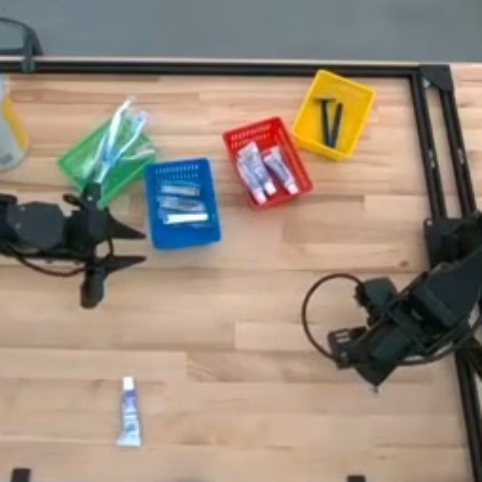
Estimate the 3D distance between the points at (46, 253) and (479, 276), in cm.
55.8
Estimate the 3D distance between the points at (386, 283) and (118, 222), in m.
0.415
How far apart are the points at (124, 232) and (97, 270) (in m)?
0.089
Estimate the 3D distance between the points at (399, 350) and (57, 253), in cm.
47.3
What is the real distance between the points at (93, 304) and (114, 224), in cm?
12.2
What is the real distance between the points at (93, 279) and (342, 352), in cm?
37.2
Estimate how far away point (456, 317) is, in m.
0.725
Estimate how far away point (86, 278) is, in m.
0.846
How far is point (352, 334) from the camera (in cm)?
88.7
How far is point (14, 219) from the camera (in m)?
0.762
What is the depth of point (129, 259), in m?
0.897
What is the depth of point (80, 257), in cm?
86.8
